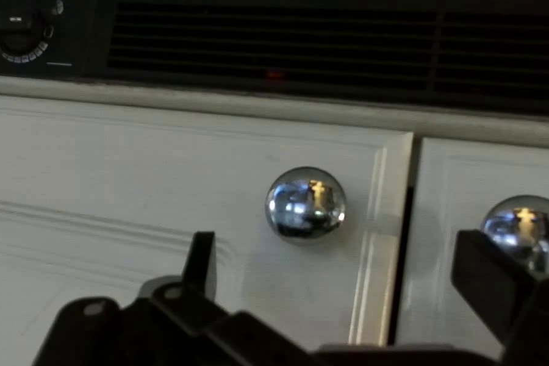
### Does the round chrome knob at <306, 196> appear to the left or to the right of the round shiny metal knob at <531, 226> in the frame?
left

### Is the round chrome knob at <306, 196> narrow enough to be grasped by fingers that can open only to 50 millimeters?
yep

